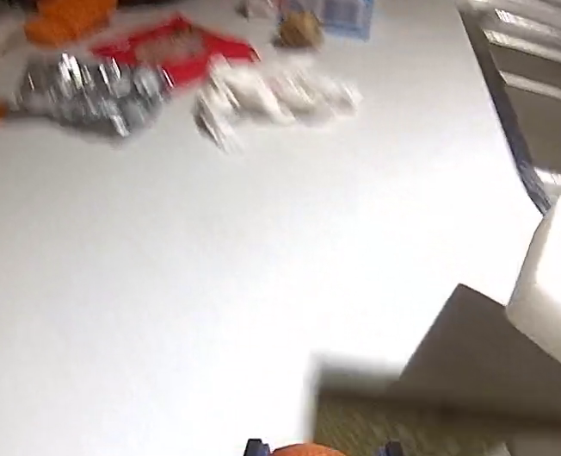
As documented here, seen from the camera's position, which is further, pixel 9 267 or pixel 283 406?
pixel 9 267

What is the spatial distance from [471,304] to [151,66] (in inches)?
10.40

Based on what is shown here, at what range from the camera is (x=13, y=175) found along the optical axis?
0.889ft

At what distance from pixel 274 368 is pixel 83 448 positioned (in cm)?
7.5

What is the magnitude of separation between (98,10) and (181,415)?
1.200 feet

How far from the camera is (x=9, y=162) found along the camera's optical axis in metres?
0.28

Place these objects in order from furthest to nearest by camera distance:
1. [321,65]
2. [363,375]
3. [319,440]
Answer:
[321,65] > [363,375] > [319,440]

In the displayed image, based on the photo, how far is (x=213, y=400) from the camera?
0.18m

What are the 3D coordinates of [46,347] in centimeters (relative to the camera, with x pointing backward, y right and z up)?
(-19.0, -9.3, -4.3)

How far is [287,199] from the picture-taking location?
25.8cm

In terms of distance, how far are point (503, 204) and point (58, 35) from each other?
0.36 meters

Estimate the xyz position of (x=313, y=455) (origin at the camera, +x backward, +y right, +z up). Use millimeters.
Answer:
(-104, 7, -48)

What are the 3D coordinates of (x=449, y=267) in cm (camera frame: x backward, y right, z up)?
(-23.0, 7.6, -1.6)

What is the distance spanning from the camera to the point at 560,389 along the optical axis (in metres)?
0.18

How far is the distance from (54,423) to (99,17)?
1.178ft

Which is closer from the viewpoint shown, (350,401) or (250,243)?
(350,401)

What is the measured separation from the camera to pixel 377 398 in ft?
0.59

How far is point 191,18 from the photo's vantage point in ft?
1.45

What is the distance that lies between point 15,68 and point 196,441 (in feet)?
1.15

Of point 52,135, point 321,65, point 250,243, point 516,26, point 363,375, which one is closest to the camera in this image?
point 363,375

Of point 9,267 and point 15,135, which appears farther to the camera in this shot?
point 15,135

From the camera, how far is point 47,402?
0.17m

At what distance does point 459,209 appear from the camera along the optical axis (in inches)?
10.31
